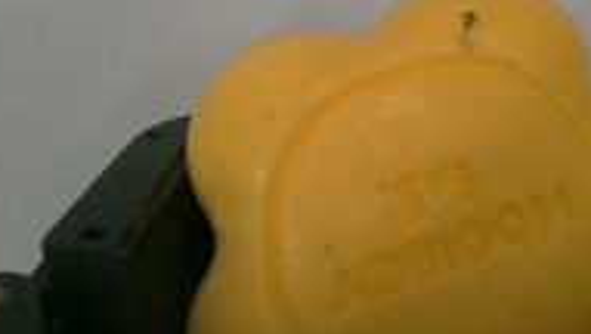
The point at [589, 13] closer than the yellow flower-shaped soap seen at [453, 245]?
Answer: No.
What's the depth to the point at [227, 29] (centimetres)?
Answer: I'd say 11.2 centimetres.
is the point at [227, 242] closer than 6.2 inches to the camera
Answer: Yes.
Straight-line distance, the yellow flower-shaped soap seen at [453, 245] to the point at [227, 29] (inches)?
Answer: I get 2.4 inches.
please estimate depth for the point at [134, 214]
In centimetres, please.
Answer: That's 7.0 centimetres.
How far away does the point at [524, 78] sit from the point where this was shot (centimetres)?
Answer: The depth is 7.3 centimetres.
